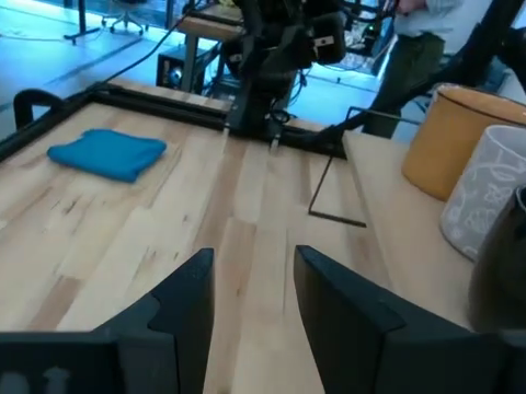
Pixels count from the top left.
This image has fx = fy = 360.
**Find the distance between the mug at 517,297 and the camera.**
About 19.7 cm.

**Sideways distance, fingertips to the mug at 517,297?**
Right 15.6 cm.

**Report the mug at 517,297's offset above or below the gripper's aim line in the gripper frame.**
Down 6.3 cm.

